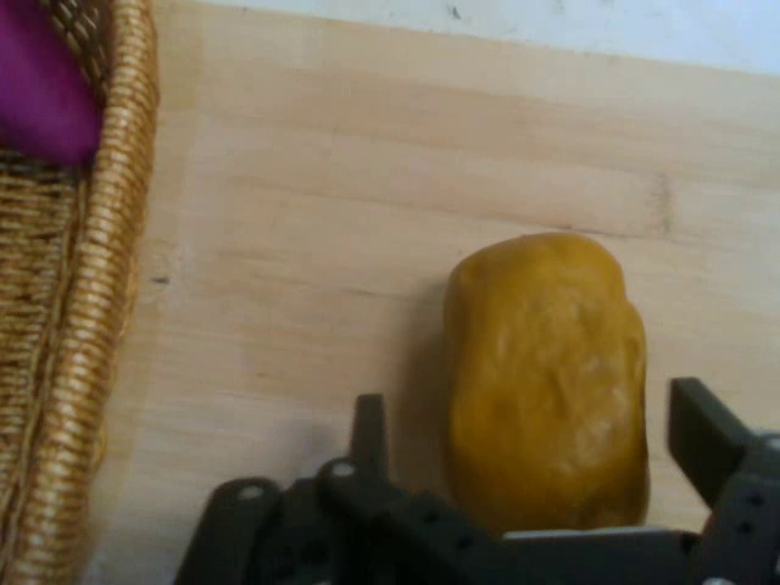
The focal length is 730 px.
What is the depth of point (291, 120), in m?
0.258
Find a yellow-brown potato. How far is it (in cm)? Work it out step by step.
Position in the image: (545, 332)
Endpoints: (451, 384), (643, 379)
Size in pixels = sqrt((643 - 451)^2 + (384 - 379)^2) = 192 px
True size ≈ 4.5 cm
Depth = focal length * true size / size in pixels = 730 * 4.5 / 192 = 17.1 cm
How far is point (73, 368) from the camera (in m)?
0.160
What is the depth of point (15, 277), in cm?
23.6
